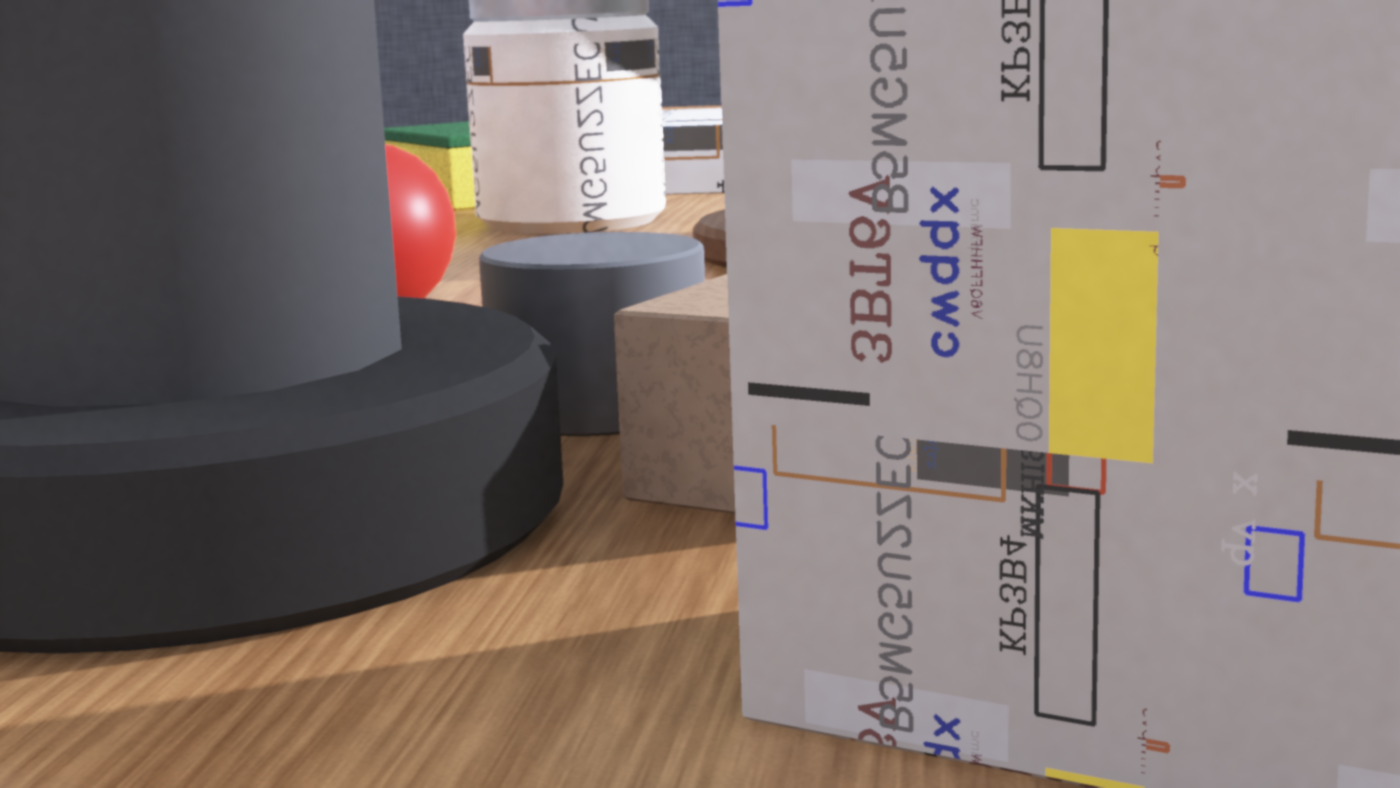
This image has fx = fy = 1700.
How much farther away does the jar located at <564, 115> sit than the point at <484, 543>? 0.423 m
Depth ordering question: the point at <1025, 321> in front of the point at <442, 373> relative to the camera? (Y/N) Y
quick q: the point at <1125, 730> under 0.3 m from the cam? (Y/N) Y
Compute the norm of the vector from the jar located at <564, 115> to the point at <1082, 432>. 0.545 m
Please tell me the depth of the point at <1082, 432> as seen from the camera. 0.206 m
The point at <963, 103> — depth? 0.204 m
